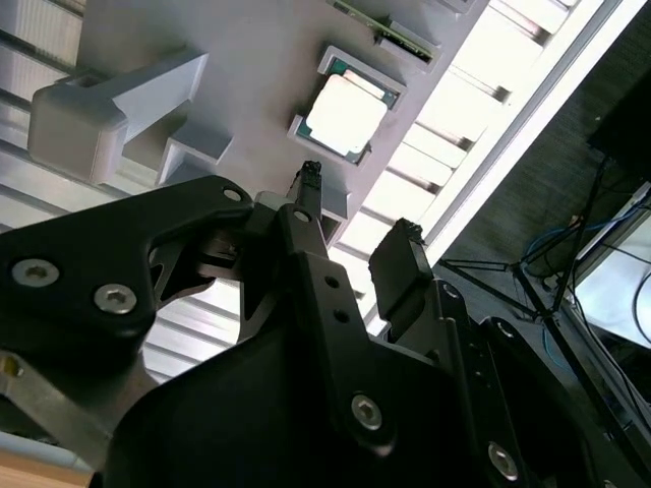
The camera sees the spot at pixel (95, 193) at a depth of 32.1 cm.
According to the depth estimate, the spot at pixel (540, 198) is 124.2 cm from the camera.
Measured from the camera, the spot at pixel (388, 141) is 28.6 cm away.
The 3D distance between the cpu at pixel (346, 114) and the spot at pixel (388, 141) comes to 4.2 cm.
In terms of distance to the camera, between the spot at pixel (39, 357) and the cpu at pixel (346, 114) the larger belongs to the cpu at pixel (346, 114).
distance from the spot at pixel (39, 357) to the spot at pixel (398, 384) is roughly 6.2 cm
